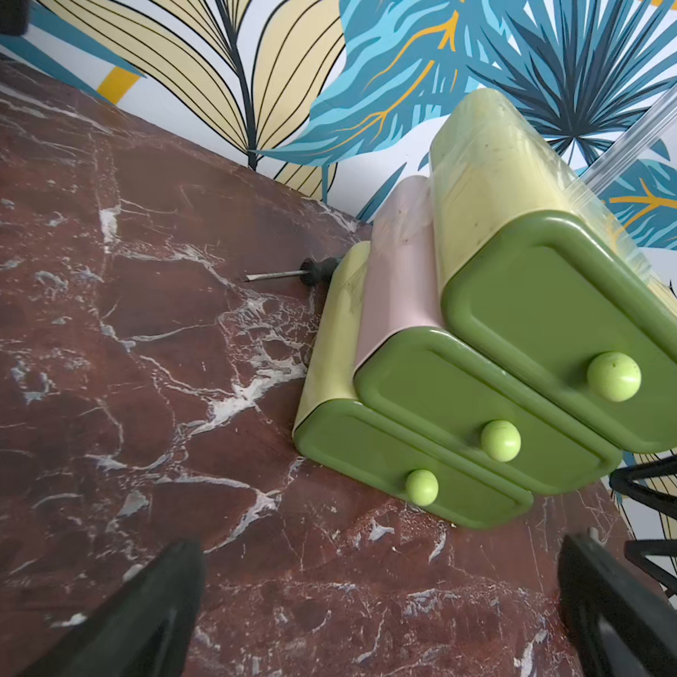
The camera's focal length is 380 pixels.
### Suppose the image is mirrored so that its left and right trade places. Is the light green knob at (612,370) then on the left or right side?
left

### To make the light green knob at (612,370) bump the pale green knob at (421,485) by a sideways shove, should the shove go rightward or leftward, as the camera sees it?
leftward

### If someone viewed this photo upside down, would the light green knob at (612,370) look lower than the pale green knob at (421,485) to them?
yes

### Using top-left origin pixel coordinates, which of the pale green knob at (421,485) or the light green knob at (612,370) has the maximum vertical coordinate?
the pale green knob

